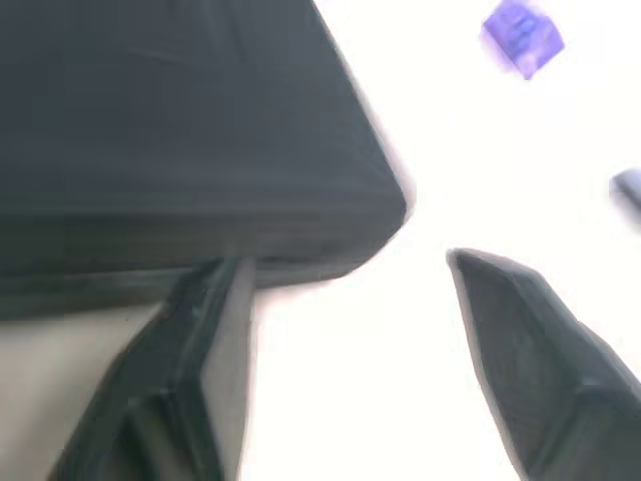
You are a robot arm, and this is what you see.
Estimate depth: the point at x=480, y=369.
Estimated at 8.5 centimeters.
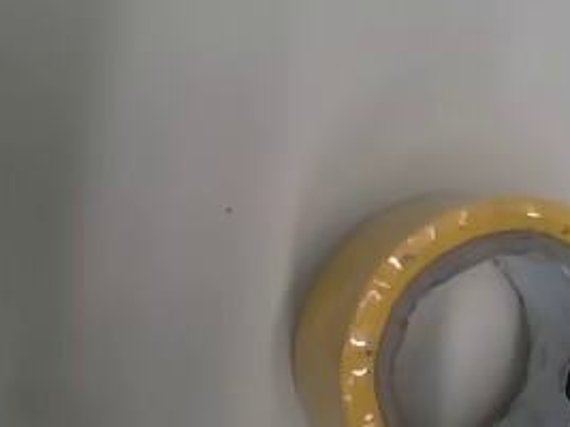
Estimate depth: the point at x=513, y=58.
Estimated at 12.1 centimeters.
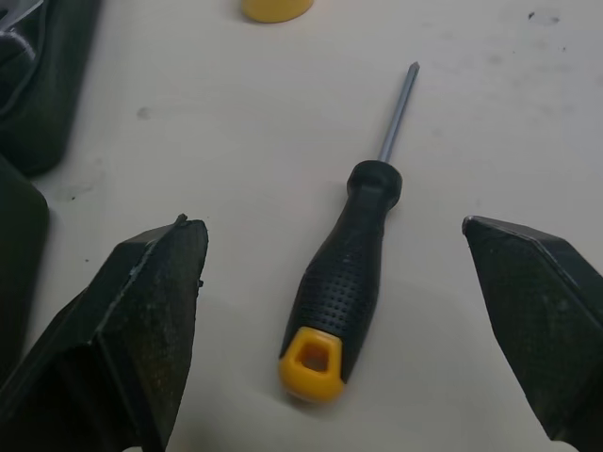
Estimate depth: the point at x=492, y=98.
Estimated at 17.4 centimeters.
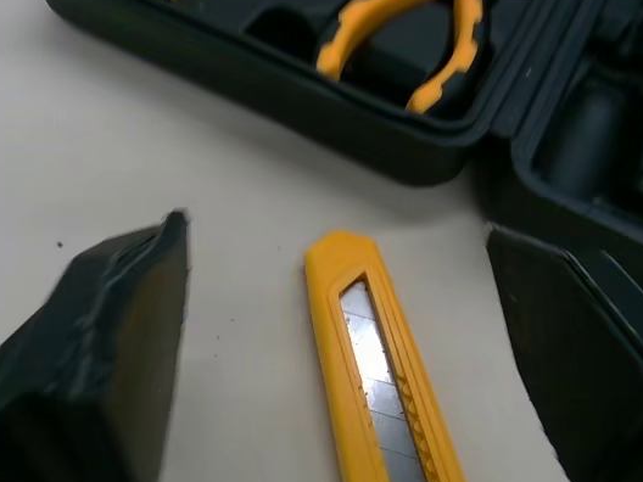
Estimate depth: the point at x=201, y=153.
Estimated at 16.9 centimeters.
